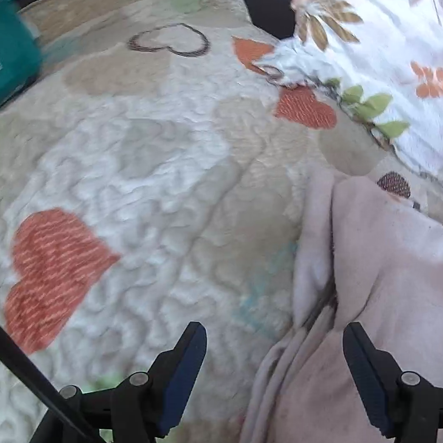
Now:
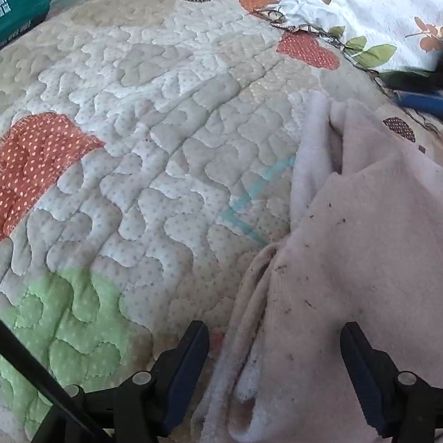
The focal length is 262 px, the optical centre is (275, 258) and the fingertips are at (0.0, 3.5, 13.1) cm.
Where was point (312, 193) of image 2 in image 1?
[312, 283]
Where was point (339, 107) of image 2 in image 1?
[336, 176]
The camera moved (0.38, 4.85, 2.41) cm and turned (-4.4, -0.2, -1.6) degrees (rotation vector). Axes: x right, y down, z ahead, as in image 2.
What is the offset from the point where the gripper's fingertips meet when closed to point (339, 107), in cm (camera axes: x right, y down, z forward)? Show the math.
Same point in image 1: (336, 176)
Lens distortion: too large to triangulate
Depth ≈ 19.8 cm
Right of the camera ≈ 5.6 cm
Down from the camera ≈ -13.2 cm
Offset = (right, down, depth) - fingertips = (5.6, -13.2, 19.8) - (0.0, 3.5, 13.1) = (5.6, -16.7, 6.7) cm
Between the fingers? no
